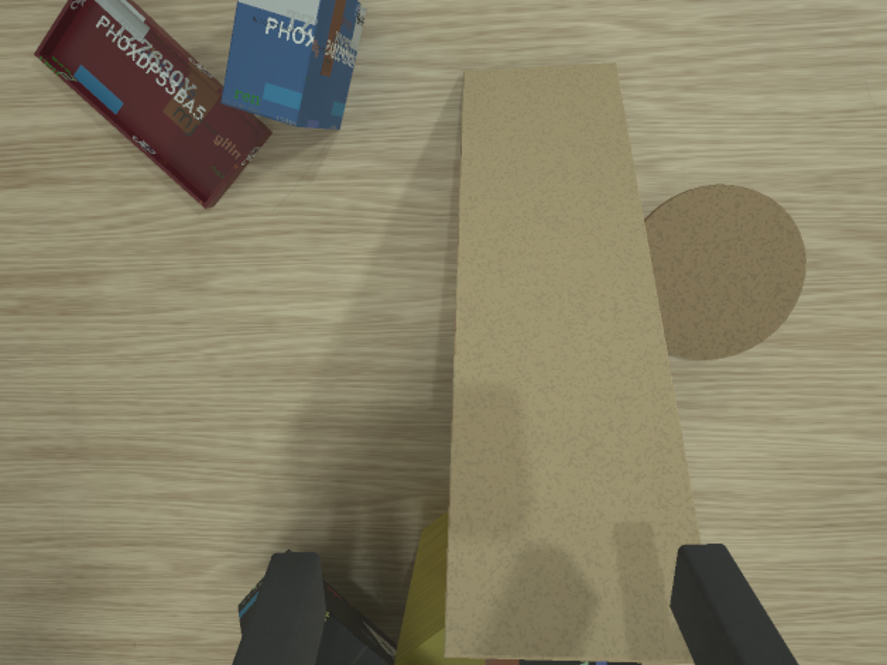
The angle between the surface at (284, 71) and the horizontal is 0°.
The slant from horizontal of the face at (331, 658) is 35°.
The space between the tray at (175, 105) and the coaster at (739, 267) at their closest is 188 mm.
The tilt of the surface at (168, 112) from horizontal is 0°.
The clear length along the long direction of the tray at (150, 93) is 103 mm.
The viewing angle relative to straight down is 18°.
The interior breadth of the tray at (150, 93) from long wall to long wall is 47 mm.
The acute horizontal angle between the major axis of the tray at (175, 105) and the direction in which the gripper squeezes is 44°.
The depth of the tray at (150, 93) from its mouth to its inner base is 8 mm.
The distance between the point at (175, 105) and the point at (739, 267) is 293 mm.
